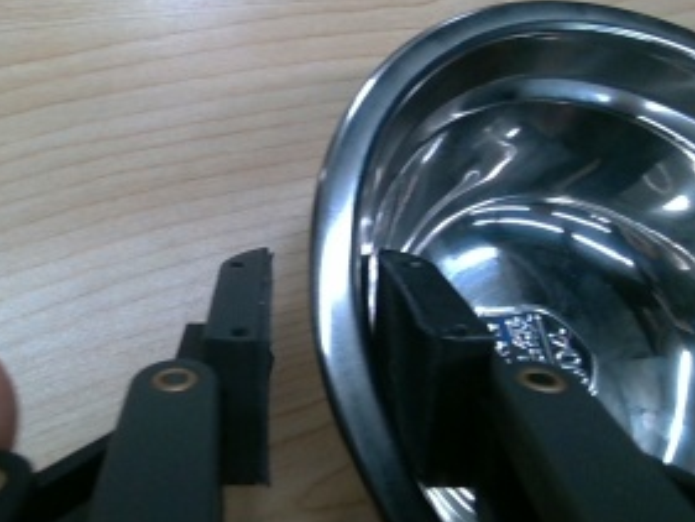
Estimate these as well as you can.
Prompt: Estimate the true distance between the point at (154, 65) and the bowl @ (570, 265).
(1) 6.9 cm
(2) 11.9 cm
Response: (2) 11.9 cm

Prompt: What depth would a depth sensor at the camera report for the bowl @ (570, 265)?
(1) 6.6 cm
(2) 1.5 cm
(3) 13.7 cm
(4) 3.2 cm
Response: (3) 13.7 cm

Prompt: how far is the point at (691, 159) from the point at (584, 416) in real life
(1) 1.0 cm
(2) 2.1 cm
(3) 9.8 cm
(4) 4.6 cm
Response: (3) 9.8 cm

Prompt: Which lies at a shorter distance from the camera: the point at (584, 416) or the point at (65, 406)?
(1) the point at (584, 416)
(2) the point at (65, 406)
Response: (1) the point at (584, 416)

Prompt: The point at (132, 122) and the point at (384, 11): which one is nearer to the camera?
(1) the point at (132, 122)
(2) the point at (384, 11)
Response: (1) the point at (132, 122)

